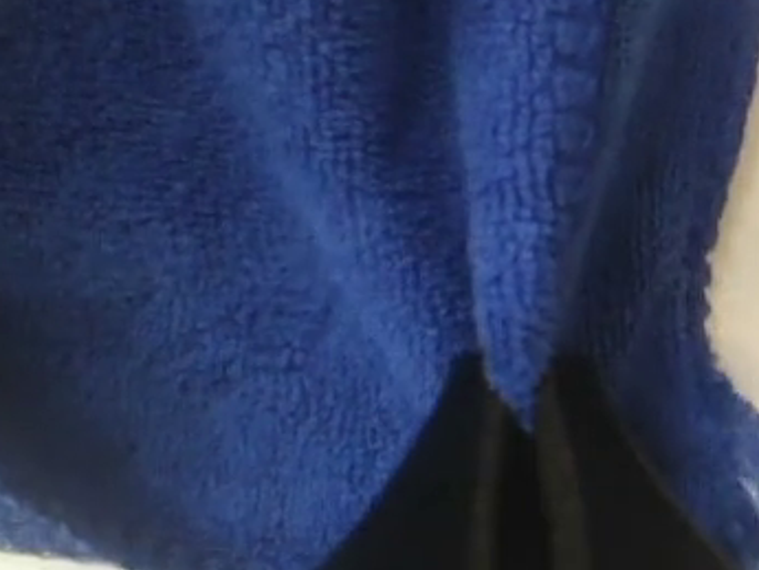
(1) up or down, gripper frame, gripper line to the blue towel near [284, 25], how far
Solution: Roughly 42 millimeters up.
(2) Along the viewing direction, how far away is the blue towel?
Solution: That's 122 millimeters.
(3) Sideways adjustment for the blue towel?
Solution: 26 millimeters left.
